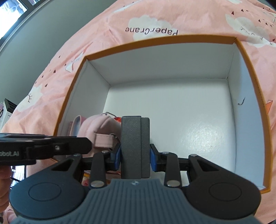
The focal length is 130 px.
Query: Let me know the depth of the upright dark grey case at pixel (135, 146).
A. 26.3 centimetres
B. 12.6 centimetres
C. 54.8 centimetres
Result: B
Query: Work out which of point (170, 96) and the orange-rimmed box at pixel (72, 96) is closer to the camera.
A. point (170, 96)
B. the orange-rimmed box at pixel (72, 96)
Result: B
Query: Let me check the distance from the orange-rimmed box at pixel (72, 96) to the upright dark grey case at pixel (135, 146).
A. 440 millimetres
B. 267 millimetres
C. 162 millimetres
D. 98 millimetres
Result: C
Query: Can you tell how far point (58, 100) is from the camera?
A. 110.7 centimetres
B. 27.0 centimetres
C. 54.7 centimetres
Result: B
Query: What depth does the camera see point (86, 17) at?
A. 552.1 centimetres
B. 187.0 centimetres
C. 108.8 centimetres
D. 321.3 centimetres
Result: C
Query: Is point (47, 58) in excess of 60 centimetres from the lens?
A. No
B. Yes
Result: B
